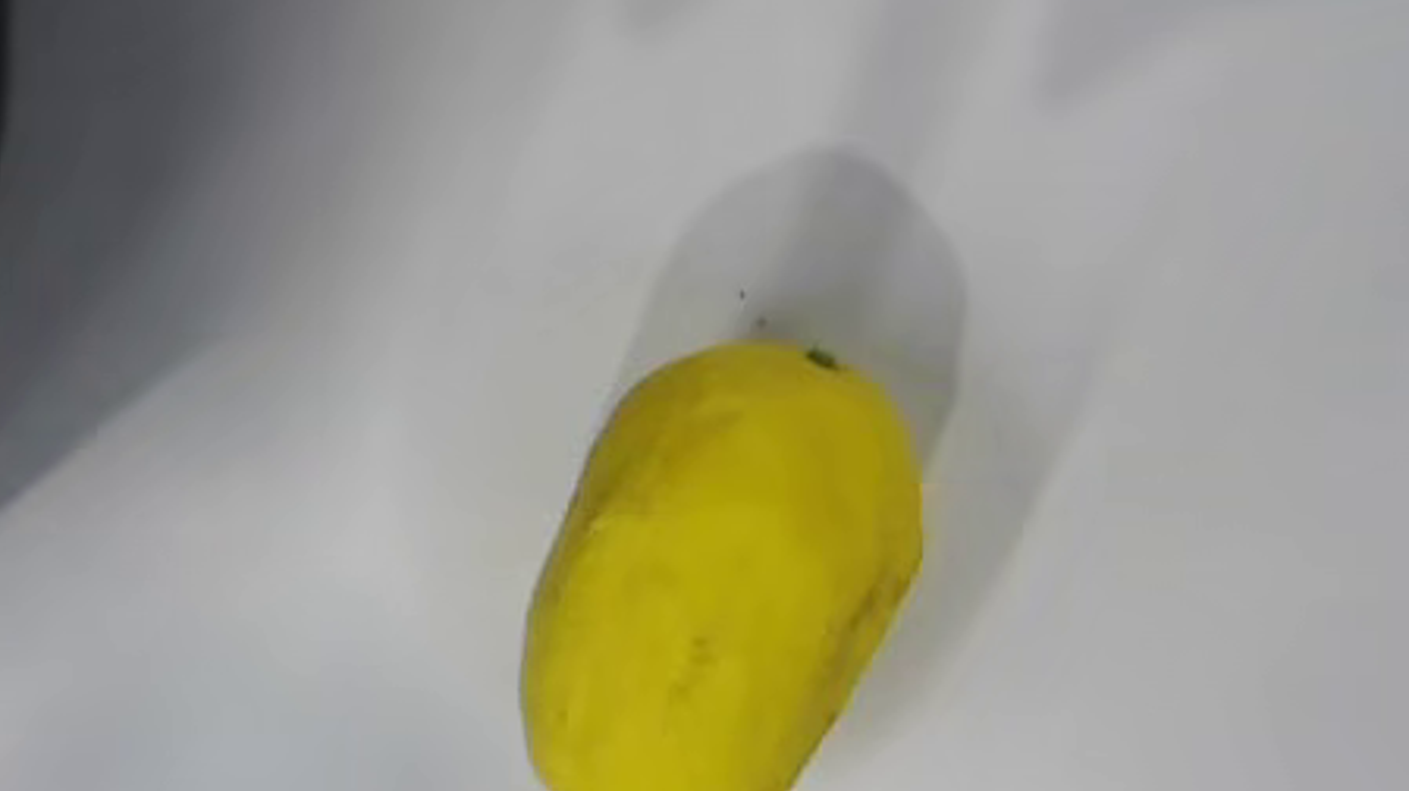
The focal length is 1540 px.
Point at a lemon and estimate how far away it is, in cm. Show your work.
Pixel: (732, 560)
Endpoints: (564, 521), (862, 670)
Span in the image = √((862 - 564)² + (670 - 521)²) = 333 px
Actual span ≈ 4.2 cm
Distance from the camera = focal length · actual span / span in the image = 1540 · 4.2 / 333 = 19.4 cm
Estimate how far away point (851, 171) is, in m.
0.216
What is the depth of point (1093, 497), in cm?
21.6
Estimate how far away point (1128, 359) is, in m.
0.211
